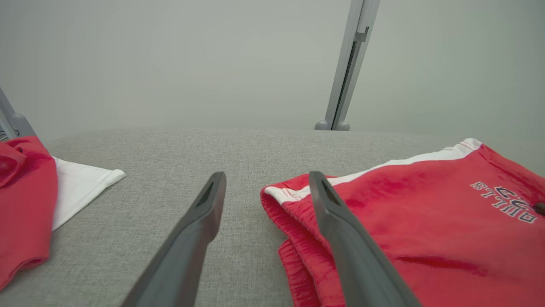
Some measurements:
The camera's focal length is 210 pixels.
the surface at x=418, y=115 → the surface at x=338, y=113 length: 10.4 in
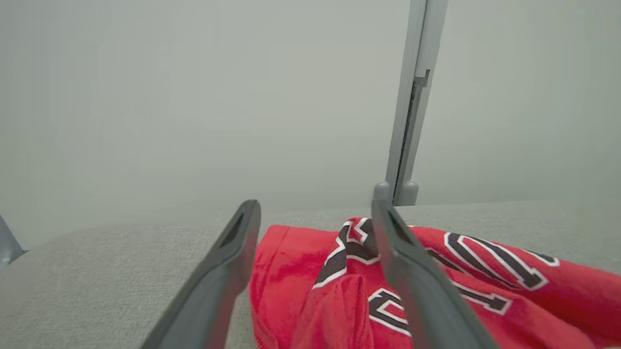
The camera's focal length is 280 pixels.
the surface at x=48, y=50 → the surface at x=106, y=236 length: 17.1 in
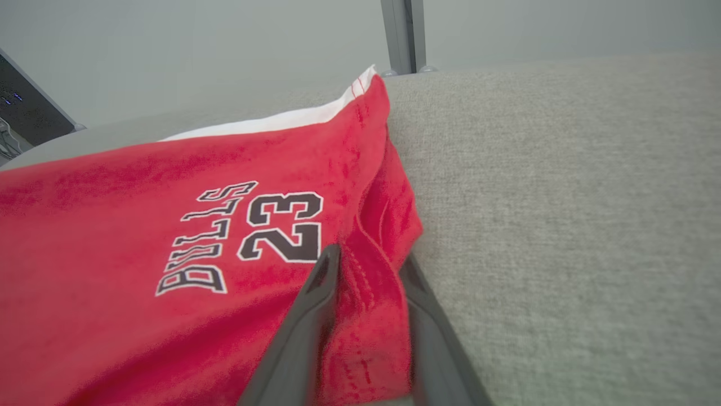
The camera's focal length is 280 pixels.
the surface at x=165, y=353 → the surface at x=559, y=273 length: 4.8 in
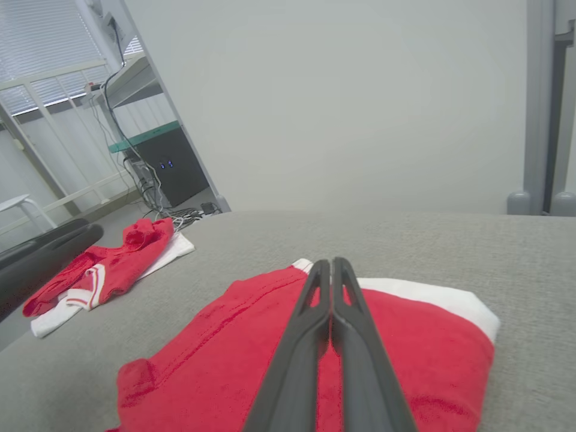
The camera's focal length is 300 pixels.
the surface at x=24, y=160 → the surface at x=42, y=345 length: 117.5 in
